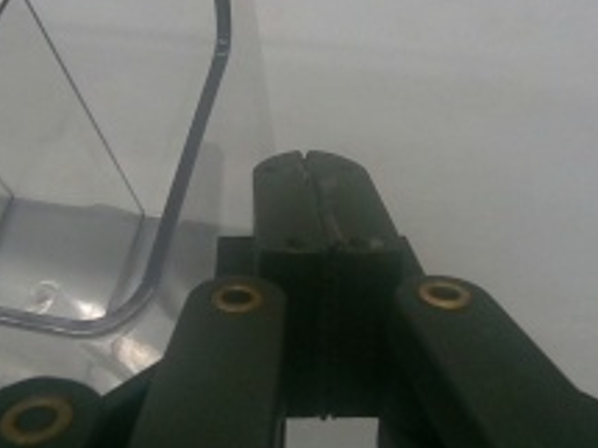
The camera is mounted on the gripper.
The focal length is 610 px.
Can you tell how far the spot at (474,262) is from the camera?
Answer: Its depth is about 16.3 cm.
How far is the spot at (485,154) from where the picture was taken?
Answer: The spot at (485,154) sits about 18.0 cm away.
Need depth of the spot at (446,185) from the camera.
Answer: Estimated at 17.5 cm.
